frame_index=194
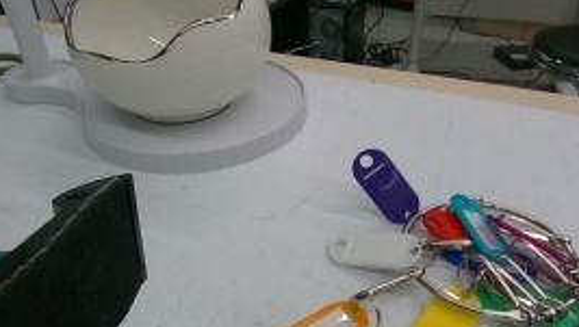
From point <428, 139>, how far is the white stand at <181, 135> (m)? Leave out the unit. 0.17
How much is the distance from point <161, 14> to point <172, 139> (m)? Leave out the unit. 0.11
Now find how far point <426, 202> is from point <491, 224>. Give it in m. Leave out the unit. 0.04
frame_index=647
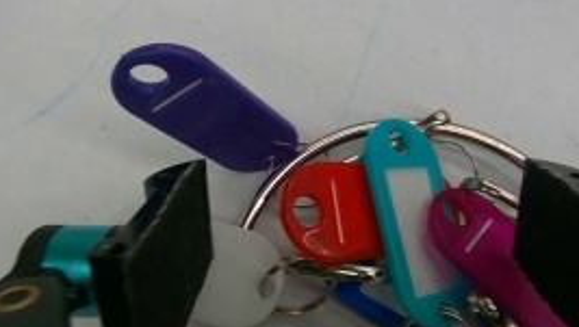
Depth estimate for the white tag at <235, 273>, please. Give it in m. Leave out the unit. 0.10
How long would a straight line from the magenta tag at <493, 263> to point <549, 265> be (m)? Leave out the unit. 0.02
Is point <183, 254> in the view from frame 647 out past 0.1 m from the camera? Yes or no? No
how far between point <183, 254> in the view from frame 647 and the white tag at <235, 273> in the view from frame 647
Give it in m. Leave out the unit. 0.03
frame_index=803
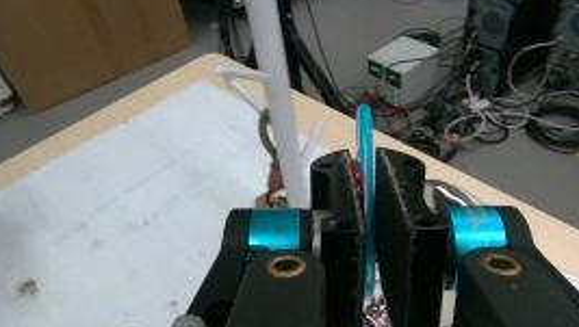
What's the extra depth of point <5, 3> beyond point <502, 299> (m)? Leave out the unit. 1.62
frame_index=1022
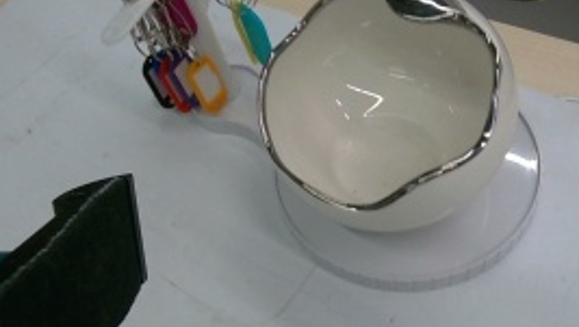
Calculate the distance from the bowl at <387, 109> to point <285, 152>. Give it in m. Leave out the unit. 0.08
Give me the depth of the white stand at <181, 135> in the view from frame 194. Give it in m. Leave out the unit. 0.32
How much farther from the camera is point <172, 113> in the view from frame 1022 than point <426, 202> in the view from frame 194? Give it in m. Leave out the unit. 0.11
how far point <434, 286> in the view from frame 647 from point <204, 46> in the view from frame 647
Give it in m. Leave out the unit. 0.09
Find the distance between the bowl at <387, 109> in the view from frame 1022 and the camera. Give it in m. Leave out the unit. 0.29
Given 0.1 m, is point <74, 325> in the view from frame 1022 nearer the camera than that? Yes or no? Yes
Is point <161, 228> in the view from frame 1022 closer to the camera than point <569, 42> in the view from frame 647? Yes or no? No
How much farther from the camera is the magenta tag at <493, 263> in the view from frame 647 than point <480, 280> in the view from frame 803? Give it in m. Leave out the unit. 0.03
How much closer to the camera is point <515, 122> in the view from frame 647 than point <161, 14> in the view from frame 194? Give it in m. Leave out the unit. 0.24
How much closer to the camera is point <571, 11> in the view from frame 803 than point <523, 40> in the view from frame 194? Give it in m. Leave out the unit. 0.69
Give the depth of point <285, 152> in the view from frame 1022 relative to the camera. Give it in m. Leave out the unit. 0.26
